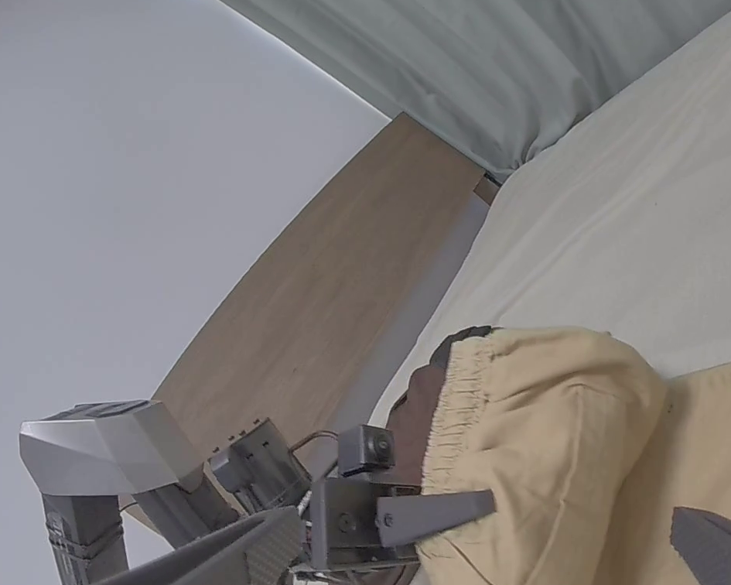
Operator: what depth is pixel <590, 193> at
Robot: 66.8 centimetres
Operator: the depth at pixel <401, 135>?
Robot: 140.7 centimetres
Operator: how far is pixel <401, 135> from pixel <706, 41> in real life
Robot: 101.3 centimetres
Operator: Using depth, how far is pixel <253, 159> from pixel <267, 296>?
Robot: 47.2 centimetres
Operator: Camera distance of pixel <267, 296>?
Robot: 110.3 centimetres
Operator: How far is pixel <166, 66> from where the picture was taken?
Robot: 131.1 centimetres
